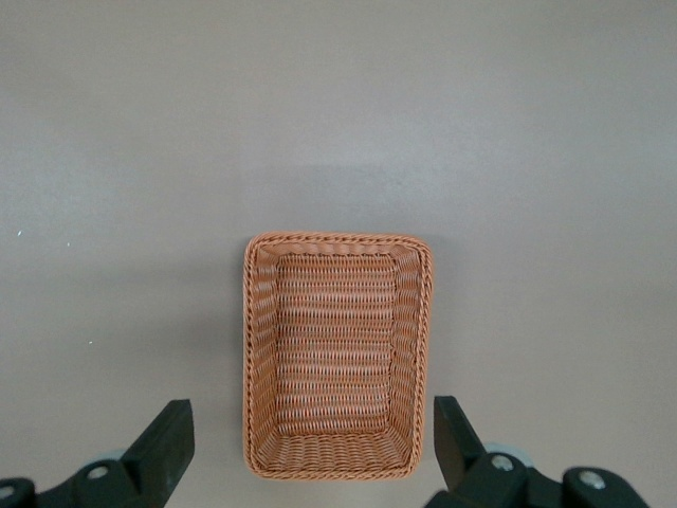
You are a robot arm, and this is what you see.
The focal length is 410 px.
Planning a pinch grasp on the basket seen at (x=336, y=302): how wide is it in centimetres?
24.0 cm
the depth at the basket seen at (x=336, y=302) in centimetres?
59.0 cm
